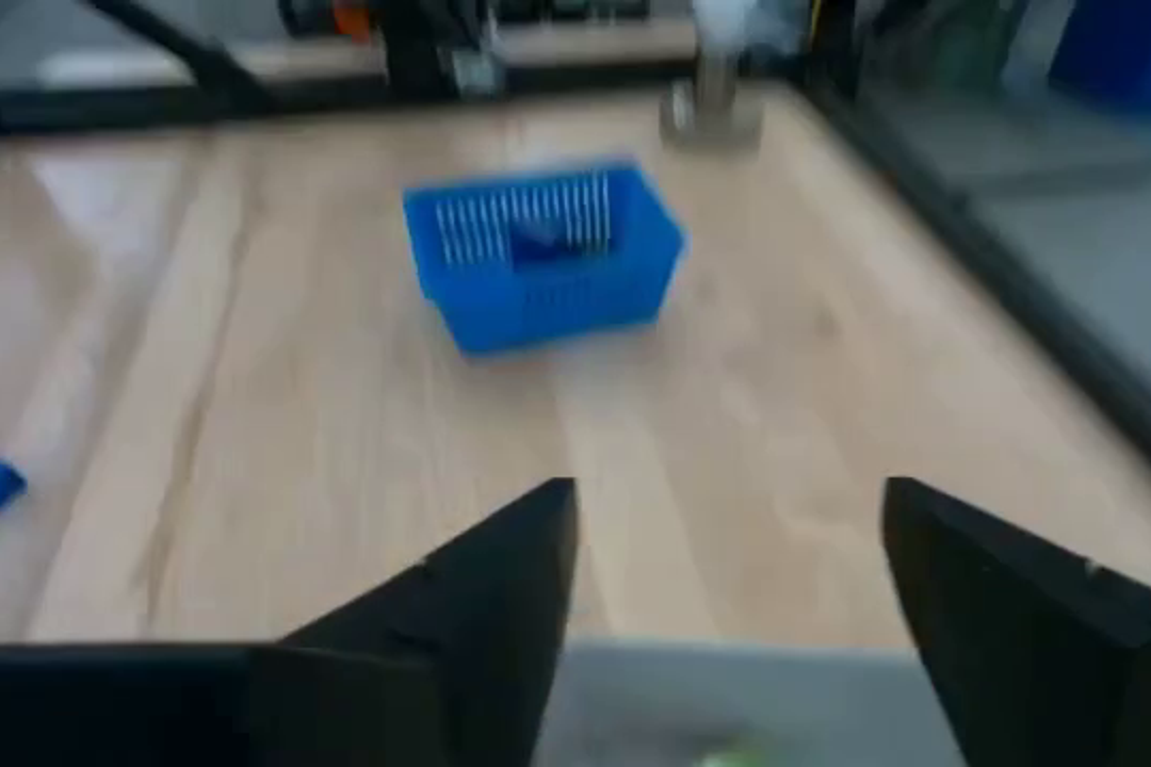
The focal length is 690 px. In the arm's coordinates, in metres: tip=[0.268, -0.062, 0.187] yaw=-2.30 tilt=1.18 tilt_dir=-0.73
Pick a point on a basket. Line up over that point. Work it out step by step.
Basket: pixel (523, 286)
Spot straight below the gripper: below the picture
Offset right in the picture ≈ -0.089 m
Offset up in the picture ≈ 0.253 m
Picture right, in the arm's axes = (cos(yaw), sin(yaw)) = (cos(-2.30), sin(-2.30)) = (-0.666, -0.746)
Picture up, in the arm's axes = (-sin(yaw), cos(yaw)) = (0.746, -0.666)
Move = offset right · picture right + offset up · picture up = -0.089 · (-0.666, -0.746) + 0.253 · (0.746, -0.666) = (0.248, -0.102) m
Goal = tip + move = (0.268, -0.062) + (0.248, -0.102) = (0.516, -0.164) m
Length of the move = √(0.248² + (-0.102)²) = 0.268 m
Lined up before moving (within 0.02 m)? 0.268 ≥ 0.02, so no
